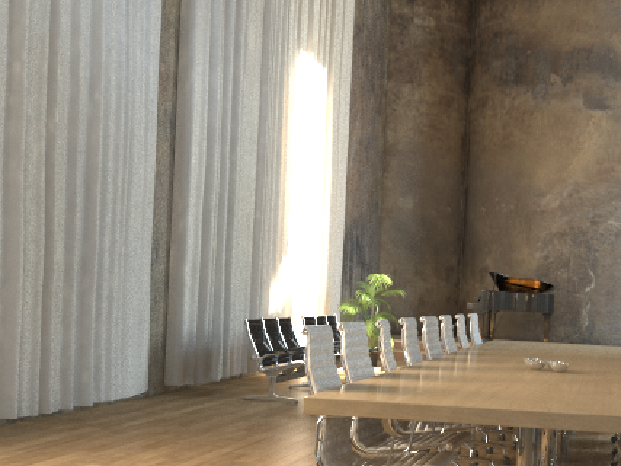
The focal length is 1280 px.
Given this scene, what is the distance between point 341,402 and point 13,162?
5.62 m

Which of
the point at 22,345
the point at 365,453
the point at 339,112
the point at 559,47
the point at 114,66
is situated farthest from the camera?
the point at 559,47

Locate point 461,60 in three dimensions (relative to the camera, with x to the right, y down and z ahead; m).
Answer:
(3.08, -3.48, 26.15)

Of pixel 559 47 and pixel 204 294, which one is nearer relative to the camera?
pixel 204 294

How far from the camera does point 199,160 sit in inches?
550

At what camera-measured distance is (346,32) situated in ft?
68.2

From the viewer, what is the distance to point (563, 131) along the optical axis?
24141 millimetres

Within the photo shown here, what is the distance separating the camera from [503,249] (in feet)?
81.1

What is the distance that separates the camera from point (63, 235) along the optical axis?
423 inches

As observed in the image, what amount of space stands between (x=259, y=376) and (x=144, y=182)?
193 inches

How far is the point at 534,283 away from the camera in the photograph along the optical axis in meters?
22.9

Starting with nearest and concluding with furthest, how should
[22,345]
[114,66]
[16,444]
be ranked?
1. [16,444]
2. [22,345]
3. [114,66]

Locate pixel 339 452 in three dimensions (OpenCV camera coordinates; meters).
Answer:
(0.12, 0.95, 5.52)

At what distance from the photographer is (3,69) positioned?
384 inches

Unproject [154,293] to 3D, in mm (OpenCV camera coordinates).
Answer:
(-1567, 627, 13299)

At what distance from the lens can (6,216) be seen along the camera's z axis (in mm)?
9883

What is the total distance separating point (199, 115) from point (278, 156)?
3107mm

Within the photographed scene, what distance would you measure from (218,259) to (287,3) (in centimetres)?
415

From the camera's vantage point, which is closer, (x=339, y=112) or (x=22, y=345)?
(x=22, y=345)

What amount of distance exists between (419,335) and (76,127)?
15.2 m

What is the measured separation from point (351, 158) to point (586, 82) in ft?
16.8

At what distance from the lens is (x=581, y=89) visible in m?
24.1
